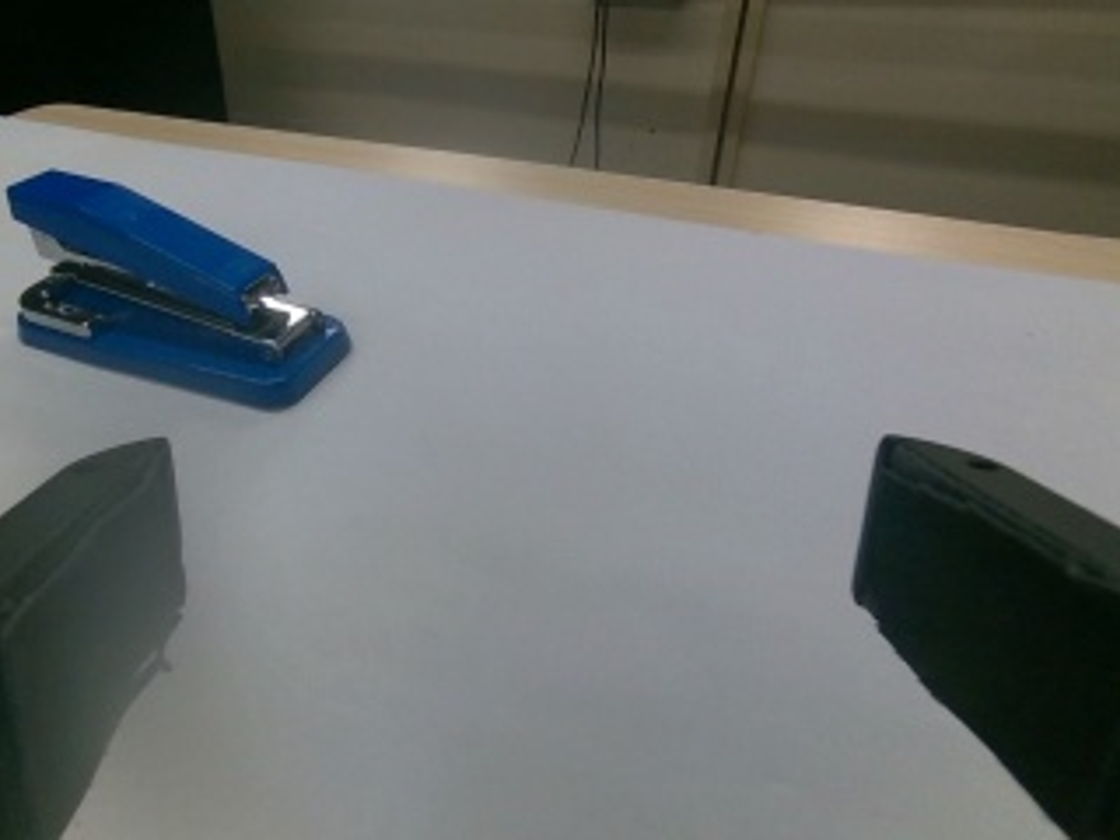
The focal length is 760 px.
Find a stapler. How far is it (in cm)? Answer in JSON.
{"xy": [159, 306], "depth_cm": 27.5}
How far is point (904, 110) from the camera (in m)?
1.236
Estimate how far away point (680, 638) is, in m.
0.183
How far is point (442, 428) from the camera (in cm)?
25.0
